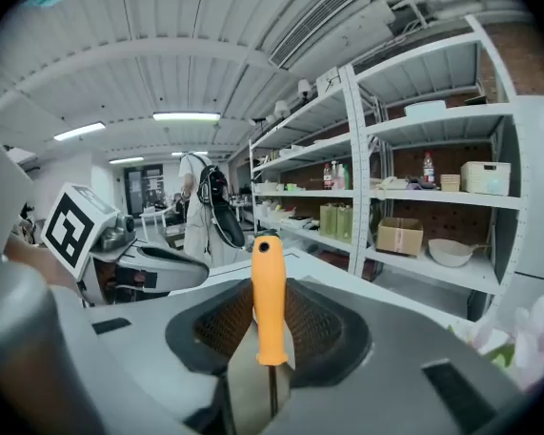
Q: Is the handle at (269,279) further back in the scene than the point at (262,161)?
A: No
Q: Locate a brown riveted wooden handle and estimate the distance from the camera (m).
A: I can't see the brown riveted wooden handle here.
